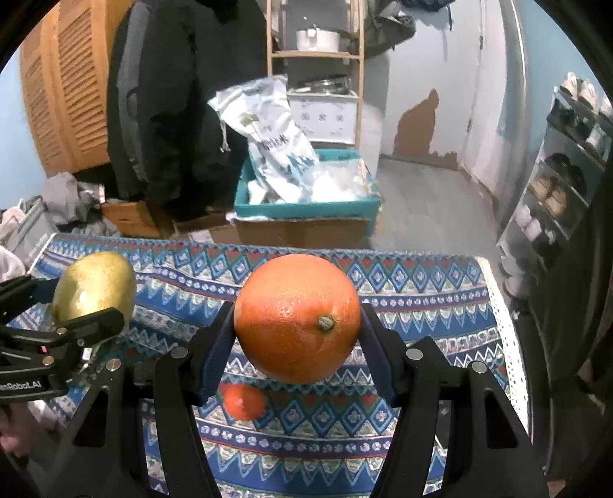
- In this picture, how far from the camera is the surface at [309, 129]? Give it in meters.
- 0.698 m
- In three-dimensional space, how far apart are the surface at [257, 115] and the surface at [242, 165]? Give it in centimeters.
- 16.4 cm
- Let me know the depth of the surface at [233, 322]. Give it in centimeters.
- 10.4 cm
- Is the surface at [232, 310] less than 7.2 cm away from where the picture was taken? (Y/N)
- N
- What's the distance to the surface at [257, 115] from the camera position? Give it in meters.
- 0.518 m
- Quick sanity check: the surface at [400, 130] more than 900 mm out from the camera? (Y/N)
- Y
